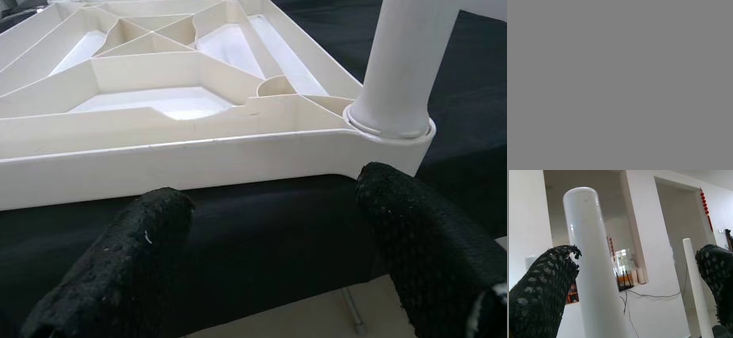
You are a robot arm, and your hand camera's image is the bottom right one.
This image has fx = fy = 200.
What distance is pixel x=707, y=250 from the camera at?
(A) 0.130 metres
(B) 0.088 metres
(B) 0.088 metres
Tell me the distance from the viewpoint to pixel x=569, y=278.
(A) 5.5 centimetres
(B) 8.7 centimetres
(B) 8.7 centimetres
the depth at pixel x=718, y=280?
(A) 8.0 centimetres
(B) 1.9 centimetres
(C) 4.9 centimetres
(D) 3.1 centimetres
(A) 8.0 centimetres
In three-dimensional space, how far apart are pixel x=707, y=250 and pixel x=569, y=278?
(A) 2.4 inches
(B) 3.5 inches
(A) 2.4 inches
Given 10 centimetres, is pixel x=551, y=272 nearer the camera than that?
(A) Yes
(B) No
(A) Yes
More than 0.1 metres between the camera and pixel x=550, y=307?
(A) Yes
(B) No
(B) No
